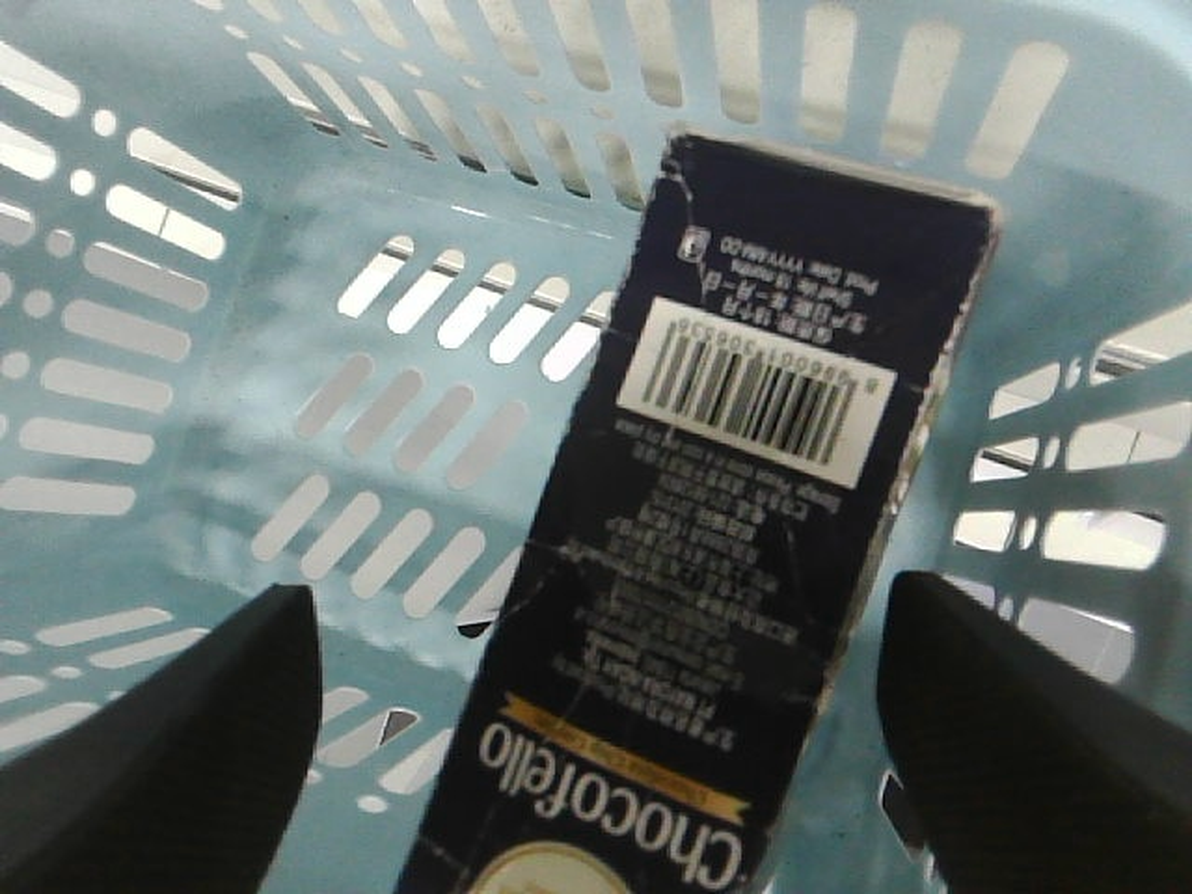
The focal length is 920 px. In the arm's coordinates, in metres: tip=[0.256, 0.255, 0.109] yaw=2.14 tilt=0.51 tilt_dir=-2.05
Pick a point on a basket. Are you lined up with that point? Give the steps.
Basket: at (226, 373)
Where the gripper would land: (597, 651)
Gap right in the image: about -0.169 m
Gap up in the image: about 0.057 m
Image right, in the arm's axes = (cos(yaw), sin(yaw)) = (cos(2.14), sin(2.14)) = (-0.539, 0.842)
Image up, in the arm's axes = (-sin(yaw), cos(yaw)) = (-0.842, -0.539)
Move = gap right * image right + gap up * image up = -0.169 * (-0.539, 0.842) + 0.057 * (-0.842, -0.539) = (0.043, -0.173) m
New position = tip + move = (0.256, 0.255) + (0.043, -0.173) = (0.299, 0.082) m
Distance to move = sqrt(0.043^2 + (-0.173)^2) = 0.178 m
Lined up (within 0.02 m)? 0.178 >= 0.02, so no
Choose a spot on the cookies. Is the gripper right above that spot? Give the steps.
Cookies: at (745, 541)
Where the gripper would land: (597, 651)
Gap right in the image: about 0.019 m
Gap up in the image: about 0.015 m
Image right, in the arm's axes = (cos(yaw), sin(yaw)) = (cos(2.14), sin(2.14)) = (-0.539, 0.842)
Image up, in the arm's axes = (-sin(yaw), cos(yaw)) = (-0.842, -0.539)
Move = gap right * image right + gap up * image up = 0.019 * (-0.539, 0.842) + 0.015 * (-0.842, -0.539) = (-0.023, 0.008) m
New position = tip + move = (0.256, 0.255) + (-0.023, 0.008) = (0.233, 0.263) m
Distance to move = sqrt((-0.023)^2 + 0.008^2) = 0.024 m
Lined up (within 0.02 m)? 0.024 >= 0.02, so no
